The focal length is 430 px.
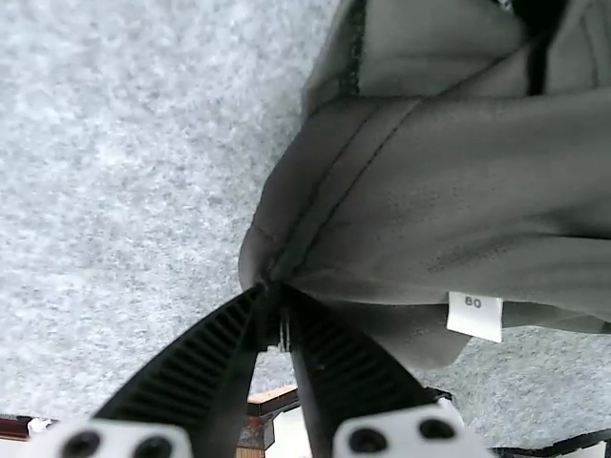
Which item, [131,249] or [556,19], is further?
[131,249]

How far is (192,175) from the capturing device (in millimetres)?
129

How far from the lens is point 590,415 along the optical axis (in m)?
0.277

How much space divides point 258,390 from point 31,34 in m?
0.169

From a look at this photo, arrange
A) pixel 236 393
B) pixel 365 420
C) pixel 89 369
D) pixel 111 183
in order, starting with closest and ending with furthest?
pixel 365 420, pixel 236 393, pixel 111 183, pixel 89 369

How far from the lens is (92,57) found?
0.105 meters

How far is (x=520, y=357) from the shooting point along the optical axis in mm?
219

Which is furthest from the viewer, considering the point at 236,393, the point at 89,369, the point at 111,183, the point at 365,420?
the point at 89,369

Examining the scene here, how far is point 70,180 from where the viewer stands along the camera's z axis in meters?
0.126

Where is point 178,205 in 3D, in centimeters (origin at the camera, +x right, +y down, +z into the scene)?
(-3.7, -0.6, 13.6)

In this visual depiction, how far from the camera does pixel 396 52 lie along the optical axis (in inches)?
4.19

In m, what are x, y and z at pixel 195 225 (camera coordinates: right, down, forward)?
(-0.033, 0.001, 0.142)

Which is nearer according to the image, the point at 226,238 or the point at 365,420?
the point at 365,420

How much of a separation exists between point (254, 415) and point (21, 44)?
192mm

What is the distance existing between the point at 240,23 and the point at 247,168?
4.1cm

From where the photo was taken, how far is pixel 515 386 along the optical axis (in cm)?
24.0

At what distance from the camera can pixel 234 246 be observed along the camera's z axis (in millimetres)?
149

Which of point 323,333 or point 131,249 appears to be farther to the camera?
point 131,249

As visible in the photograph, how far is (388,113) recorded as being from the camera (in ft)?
0.360

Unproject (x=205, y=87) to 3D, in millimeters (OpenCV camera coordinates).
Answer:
(-23, -35, 113)

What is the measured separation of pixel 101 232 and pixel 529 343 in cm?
19.8

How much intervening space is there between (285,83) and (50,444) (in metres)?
0.093
